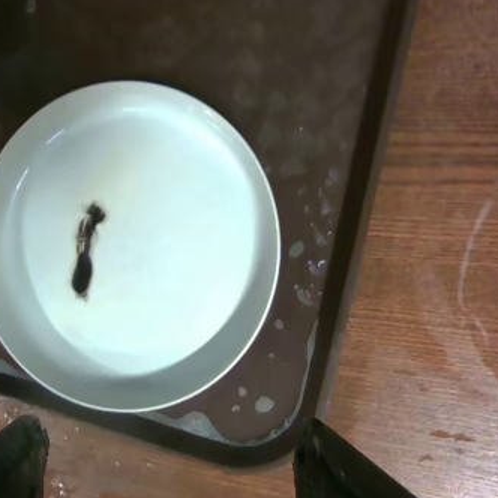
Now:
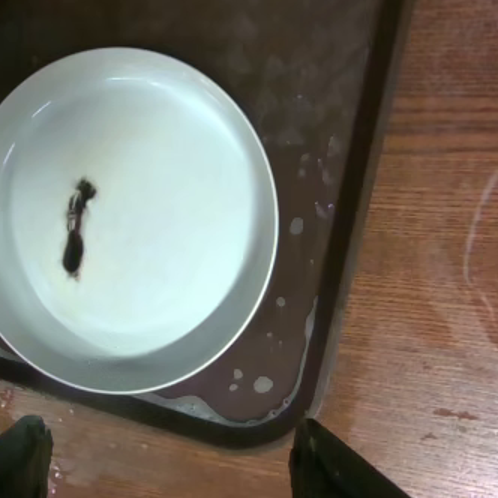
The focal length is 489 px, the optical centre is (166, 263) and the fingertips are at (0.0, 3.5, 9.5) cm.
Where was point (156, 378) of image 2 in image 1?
[160, 397]
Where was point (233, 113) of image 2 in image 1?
[237, 144]
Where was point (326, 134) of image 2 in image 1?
[325, 165]
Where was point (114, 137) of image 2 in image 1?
[124, 164]
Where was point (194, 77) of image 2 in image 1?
[200, 109]
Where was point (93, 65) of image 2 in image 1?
[105, 96]
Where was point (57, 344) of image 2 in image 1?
[65, 362]
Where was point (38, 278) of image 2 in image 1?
[47, 297]
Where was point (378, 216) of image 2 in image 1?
[376, 243]
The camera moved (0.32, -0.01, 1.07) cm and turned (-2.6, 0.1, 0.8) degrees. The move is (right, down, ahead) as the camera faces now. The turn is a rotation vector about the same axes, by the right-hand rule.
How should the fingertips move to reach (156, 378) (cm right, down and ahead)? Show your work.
Match in image 1: (160, 397)
Lens distortion: small
Without the rotation = (160, 397) rotated by (2.6, -0.1, -0.8) degrees = (161, 373)
Disparity in x = 161 - 156 = 5 px, too small to triangulate
Depth by eye: about 26.9 cm
Right of the camera = (x - centre x) * depth / focal length = (156 - 166) * 26.9 / 489 = -0.6 cm
Down from the camera = (y - centre y) * depth / focal length = (378 - 263) * 26.9 / 489 = 6.3 cm
Offset = (right, down, depth) - fingertips = (-0.6, 6.3, 26.9) - (0.0, 3.5, 9.5) = (-0.6, 2.8, 17.4) cm
Between the fingers? no
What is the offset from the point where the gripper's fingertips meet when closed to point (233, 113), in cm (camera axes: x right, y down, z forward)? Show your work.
Match in image 1: (237, 144)
Lens distortion: small
Without the rotation = (237, 144) rotated by (2.6, -0.1, -0.8) degrees = (235, 119)
Disparity in y = 119 - 113 = 6 px, too small to triangulate
Depth by eye: about 25.2 cm
Right of the camera = (x - centre x) * depth / focal length = (233 - 166) * 25.2 / 489 = 3.5 cm
Down from the camera = (y - centre y) * depth / focal length = (113 - 263) * 25.2 / 489 = -7.7 cm
Offset = (right, down, depth) - fingertips = (3.5, -7.7, 25.2) - (0.0, 3.5, 9.5) = (3.5, -11.2, 15.7) cm
Between the fingers? no
